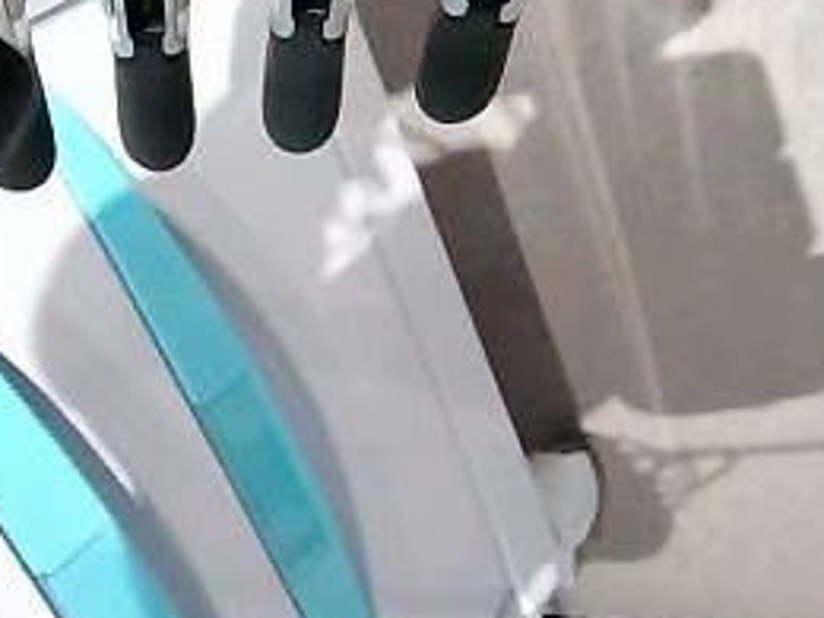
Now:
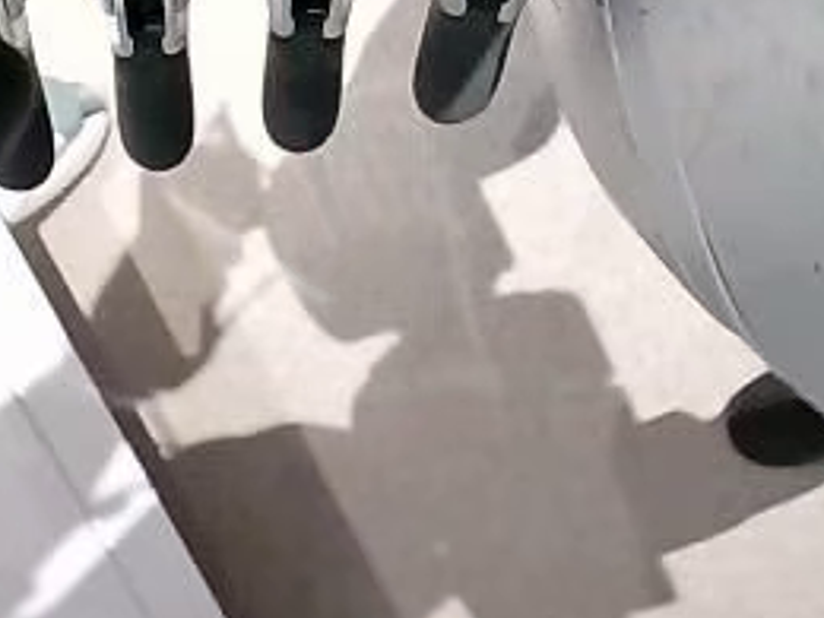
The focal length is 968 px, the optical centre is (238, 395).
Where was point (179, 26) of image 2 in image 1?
on the gripper
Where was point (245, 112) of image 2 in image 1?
out of view
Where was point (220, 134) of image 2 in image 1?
out of view
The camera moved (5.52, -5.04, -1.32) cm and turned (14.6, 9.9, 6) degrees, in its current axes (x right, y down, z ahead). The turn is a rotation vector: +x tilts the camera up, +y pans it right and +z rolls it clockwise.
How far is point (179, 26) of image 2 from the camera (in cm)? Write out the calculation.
Same point in image 1: it moves with the camera, so can't triangulate
Depth: about 14.4 cm
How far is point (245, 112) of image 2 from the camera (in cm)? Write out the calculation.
Same point in image 1: out of view, so can't triangulate
Depth: about 75.8 cm
